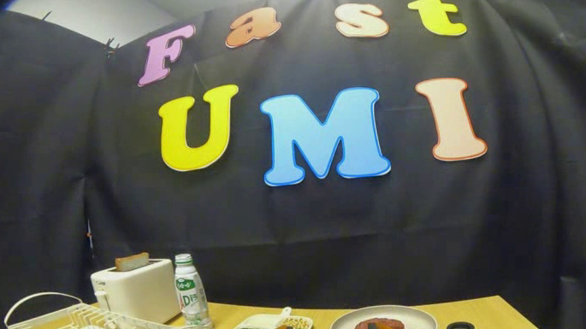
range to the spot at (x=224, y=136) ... 34 in
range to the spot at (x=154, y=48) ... 42 in
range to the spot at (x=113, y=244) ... 35 in
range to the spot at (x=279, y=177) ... 31 in
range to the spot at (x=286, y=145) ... 32 in
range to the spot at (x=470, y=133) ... 27 in
